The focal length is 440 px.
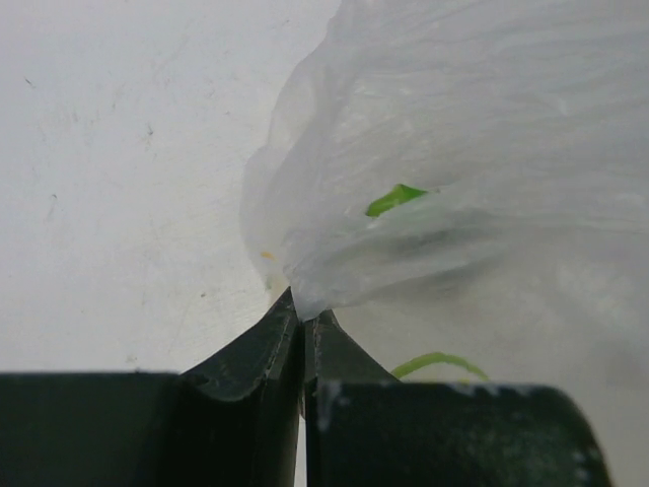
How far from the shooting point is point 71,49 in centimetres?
39.0

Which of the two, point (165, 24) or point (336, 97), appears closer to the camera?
point (336, 97)

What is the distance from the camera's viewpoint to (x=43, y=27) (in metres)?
0.399

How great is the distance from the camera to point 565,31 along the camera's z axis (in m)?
0.310

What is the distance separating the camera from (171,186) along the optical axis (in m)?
0.349

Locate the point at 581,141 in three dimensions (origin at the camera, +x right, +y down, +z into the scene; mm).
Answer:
(177, -70, 302)

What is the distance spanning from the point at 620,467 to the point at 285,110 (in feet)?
1.123

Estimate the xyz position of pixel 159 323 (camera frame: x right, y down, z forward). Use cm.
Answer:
(-12.3, 6.0, 32.6)

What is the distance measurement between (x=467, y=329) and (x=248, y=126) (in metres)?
0.226

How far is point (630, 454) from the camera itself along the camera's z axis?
283mm

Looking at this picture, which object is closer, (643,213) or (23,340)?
(643,213)

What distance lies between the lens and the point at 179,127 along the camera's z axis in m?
0.359

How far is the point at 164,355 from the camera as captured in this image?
0.320 metres

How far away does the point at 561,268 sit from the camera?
11.77 inches

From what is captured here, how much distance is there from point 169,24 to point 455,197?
0.942 ft

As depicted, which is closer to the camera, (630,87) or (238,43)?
(630,87)

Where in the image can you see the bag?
(502, 152)

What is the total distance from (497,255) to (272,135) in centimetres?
19.0
